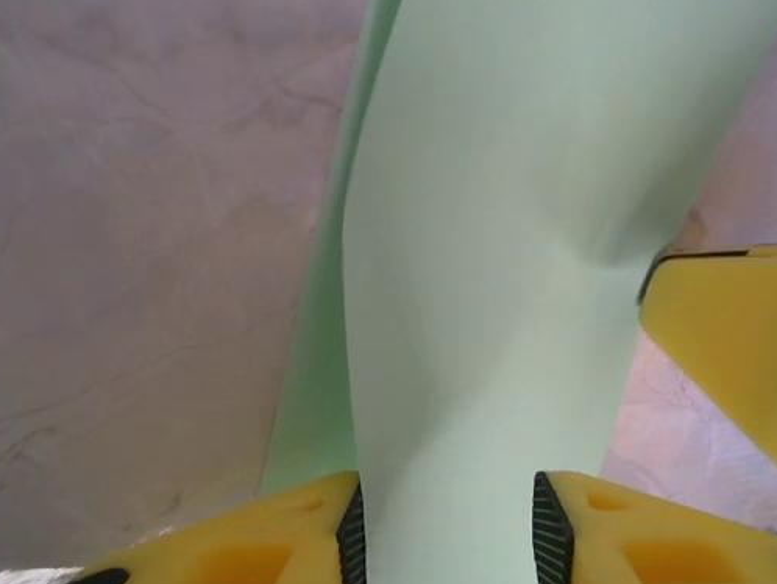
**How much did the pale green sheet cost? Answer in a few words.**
Can't tell from the photo

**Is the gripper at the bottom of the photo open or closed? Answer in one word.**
Open

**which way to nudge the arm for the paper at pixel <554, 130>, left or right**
right

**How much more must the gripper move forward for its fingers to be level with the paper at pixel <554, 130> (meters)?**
0.039

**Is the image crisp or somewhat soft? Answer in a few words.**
Somewhat soft and grainy

